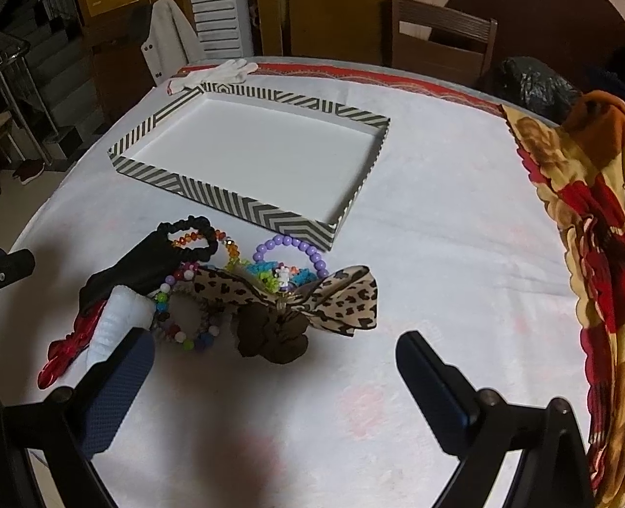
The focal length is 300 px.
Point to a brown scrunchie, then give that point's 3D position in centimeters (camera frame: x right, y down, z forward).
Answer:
(271, 333), at (-3.0, 6.0, 22.0)

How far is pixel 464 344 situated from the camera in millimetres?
246

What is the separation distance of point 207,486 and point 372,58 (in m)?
1.16

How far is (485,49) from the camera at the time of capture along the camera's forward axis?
0.72 metres

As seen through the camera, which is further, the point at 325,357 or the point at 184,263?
the point at 184,263

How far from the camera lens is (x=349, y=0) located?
73.3 cm

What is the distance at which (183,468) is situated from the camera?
0.17 m

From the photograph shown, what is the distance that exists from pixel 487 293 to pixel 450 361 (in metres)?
0.09

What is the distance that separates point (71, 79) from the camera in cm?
160.8

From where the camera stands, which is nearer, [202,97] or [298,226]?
[298,226]

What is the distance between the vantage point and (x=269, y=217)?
11.09 inches

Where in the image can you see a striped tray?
[237,201]

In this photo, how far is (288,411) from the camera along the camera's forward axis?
210 millimetres

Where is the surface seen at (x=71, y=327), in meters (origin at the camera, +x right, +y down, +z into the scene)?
(-0.244, 0.079, 0.227)

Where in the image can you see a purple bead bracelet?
[291,243]

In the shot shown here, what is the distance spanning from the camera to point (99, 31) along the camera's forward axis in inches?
27.46

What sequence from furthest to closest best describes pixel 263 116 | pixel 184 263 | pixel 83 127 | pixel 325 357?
pixel 83 127 > pixel 263 116 > pixel 184 263 > pixel 325 357

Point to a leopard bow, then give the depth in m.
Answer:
[287,298], 0.226 m

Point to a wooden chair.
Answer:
(442, 30)

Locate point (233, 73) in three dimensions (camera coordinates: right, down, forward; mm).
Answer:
(-153, -377, 524)

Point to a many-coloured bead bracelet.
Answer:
(183, 338)

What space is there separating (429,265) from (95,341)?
1.042 feet

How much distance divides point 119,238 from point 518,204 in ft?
1.74
